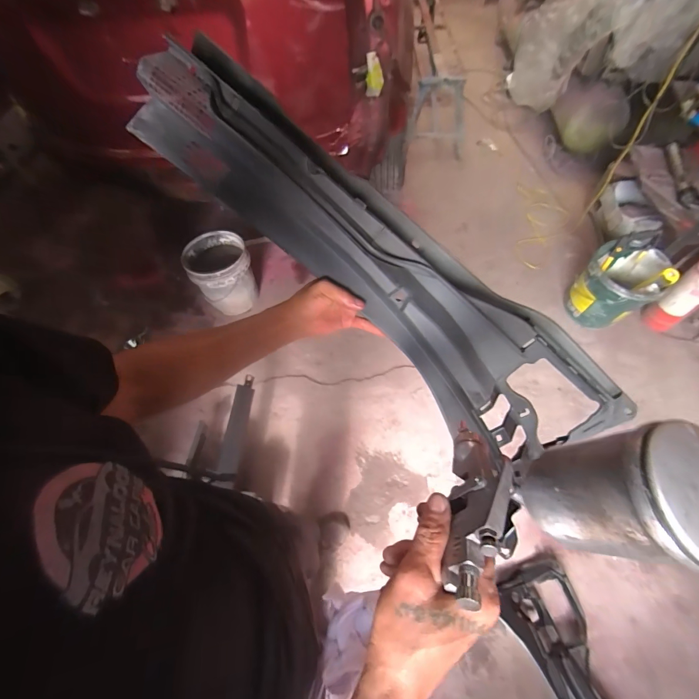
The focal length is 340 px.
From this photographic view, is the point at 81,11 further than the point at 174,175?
No

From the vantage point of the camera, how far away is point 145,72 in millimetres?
429

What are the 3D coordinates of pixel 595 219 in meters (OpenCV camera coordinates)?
(1.325, -0.701, 1.828)

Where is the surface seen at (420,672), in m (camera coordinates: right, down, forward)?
(0.046, 0.211, 0.221)

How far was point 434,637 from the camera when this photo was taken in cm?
22.2

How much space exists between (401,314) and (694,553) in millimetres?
358

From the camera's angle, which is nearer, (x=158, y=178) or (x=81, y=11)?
(x=81, y=11)

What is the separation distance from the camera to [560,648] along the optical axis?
3.259 feet

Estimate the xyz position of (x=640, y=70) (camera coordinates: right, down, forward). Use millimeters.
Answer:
(1440, -1382, 1677)

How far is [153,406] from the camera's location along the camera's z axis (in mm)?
420

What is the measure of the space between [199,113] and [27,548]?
0.487 metres

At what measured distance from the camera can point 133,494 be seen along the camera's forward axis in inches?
8.61

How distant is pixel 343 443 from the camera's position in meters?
1.387

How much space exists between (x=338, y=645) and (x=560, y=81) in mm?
2801

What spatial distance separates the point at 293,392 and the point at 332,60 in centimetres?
126.9

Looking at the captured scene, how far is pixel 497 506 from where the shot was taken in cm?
24.2

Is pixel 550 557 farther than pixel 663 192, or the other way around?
pixel 663 192

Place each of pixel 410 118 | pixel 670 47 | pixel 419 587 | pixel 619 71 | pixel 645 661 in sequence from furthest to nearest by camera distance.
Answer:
1. pixel 410 118
2. pixel 619 71
3. pixel 670 47
4. pixel 645 661
5. pixel 419 587

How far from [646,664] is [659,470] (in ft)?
4.349

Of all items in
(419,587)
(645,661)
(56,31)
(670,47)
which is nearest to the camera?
(419,587)

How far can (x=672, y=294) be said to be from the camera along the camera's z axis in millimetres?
1377

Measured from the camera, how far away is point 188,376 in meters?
0.429

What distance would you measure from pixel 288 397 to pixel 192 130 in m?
1.158
